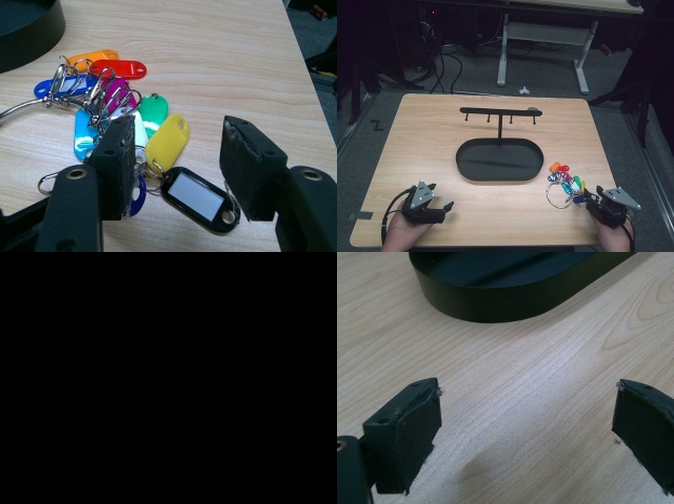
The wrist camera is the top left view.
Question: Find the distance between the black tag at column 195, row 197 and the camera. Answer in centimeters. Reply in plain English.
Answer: The camera sees the black tag at column 195, row 197 at a depth of 13.4 centimetres.

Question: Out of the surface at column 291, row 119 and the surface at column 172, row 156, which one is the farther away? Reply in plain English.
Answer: Of the surface at column 291, row 119 and the surface at column 172, row 156, the one with the larger depth is the surface at column 291, row 119.

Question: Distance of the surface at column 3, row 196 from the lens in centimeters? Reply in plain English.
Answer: Looking through the camera, the surface at column 3, row 196 is about 12.8 centimetres away.

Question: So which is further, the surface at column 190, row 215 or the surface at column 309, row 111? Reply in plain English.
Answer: Of the surface at column 190, row 215 and the surface at column 309, row 111, the one sitting further away is the surface at column 309, row 111.

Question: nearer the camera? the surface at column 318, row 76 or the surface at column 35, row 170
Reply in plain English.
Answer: Between the surface at column 318, row 76 and the surface at column 35, row 170, the one more in the foreground is the surface at column 35, row 170.

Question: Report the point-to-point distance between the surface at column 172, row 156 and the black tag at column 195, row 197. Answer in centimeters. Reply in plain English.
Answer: Between the surface at column 172, row 156 and the black tag at column 195, row 197, the distance is 2.8 centimetres.

